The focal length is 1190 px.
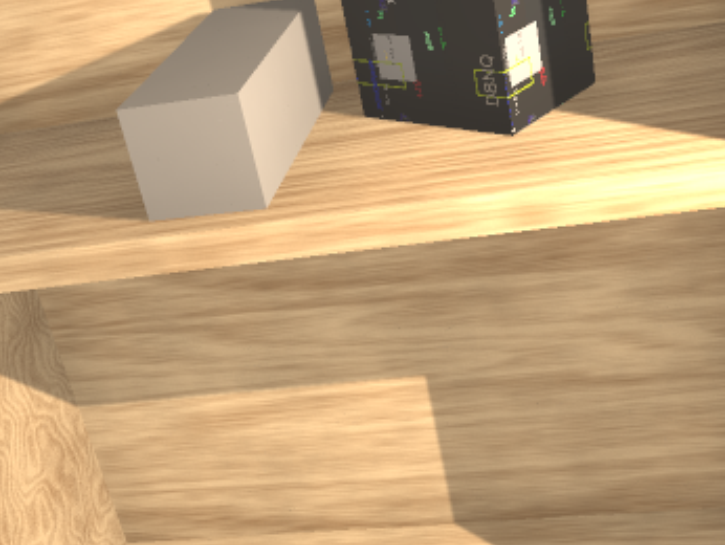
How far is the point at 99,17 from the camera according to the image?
0.639 meters

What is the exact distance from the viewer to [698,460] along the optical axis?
0.727 meters

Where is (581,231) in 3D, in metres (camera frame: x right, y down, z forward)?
(0.120, -0.022, 0.665)

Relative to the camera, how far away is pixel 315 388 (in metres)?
0.737

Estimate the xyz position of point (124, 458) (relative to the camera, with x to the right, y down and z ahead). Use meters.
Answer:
(-0.158, 0.123, 0.782)

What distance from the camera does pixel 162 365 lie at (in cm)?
74.3

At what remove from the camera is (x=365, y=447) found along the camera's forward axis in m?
0.753

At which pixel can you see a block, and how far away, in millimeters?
(229, 110), 485 millimeters

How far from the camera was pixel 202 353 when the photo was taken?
2.410ft

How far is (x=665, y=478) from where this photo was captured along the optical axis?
73.6 centimetres

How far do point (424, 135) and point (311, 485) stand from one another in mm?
310

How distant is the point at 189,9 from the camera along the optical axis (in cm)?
63.1
